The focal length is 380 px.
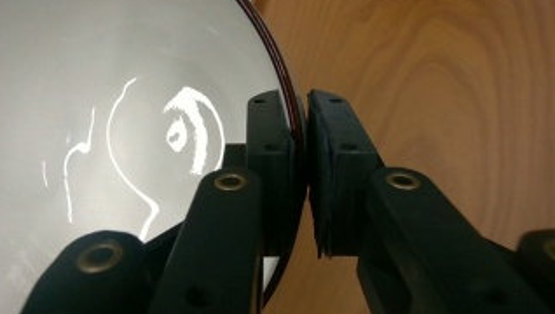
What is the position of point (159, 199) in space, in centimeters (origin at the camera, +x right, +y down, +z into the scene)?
(-5.2, 1.9, 16.5)

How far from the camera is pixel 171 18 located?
0.138m

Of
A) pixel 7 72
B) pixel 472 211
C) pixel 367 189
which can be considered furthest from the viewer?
pixel 472 211

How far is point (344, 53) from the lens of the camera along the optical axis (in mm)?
256

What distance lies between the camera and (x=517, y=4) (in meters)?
0.247

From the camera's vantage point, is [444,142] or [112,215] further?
[444,142]

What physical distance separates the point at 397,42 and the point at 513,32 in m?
0.074

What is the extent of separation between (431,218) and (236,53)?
93 millimetres

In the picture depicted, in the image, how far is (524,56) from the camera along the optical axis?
0.788 ft

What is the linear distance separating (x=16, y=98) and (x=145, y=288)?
138 millimetres

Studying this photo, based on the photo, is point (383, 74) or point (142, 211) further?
point (383, 74)

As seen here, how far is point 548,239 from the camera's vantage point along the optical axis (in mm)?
64

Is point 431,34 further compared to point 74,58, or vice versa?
point 431,34

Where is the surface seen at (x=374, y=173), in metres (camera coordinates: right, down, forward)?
(0.020, 0.003, 0.079)

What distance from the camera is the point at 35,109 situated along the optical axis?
0.160 metres

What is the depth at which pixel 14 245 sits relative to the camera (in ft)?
0.519

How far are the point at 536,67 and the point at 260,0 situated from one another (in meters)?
0.185

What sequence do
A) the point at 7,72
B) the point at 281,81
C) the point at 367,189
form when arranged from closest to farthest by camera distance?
the point at 367,189 < the point at 281,81 < the point at 7,72

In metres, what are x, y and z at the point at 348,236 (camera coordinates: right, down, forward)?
(0.016, 0.018, 0.086)

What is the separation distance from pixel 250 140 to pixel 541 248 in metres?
0.059

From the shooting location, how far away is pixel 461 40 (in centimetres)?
24.7

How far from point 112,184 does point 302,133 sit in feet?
0.333

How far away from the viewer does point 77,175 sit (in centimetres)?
16.8
